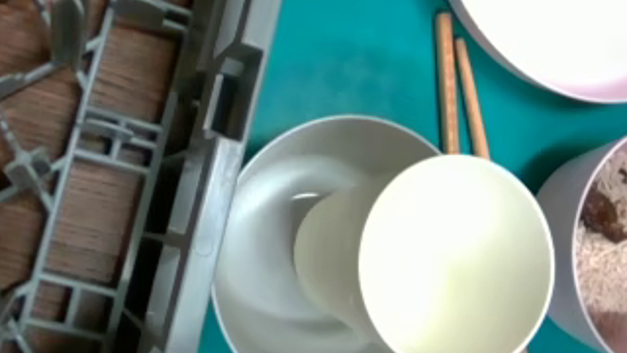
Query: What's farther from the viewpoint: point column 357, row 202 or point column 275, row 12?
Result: point column 357, row 202
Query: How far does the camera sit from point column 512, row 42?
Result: 34.8 cm
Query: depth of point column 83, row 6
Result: 18.5 cm
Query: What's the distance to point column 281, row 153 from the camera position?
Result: 27.2 cm
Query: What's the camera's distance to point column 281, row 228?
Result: 29.5 cm
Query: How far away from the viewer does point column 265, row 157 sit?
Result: 26.6 cm
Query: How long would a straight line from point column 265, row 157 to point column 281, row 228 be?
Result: 4.3 cm
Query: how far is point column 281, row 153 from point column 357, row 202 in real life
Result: 5.0 cm
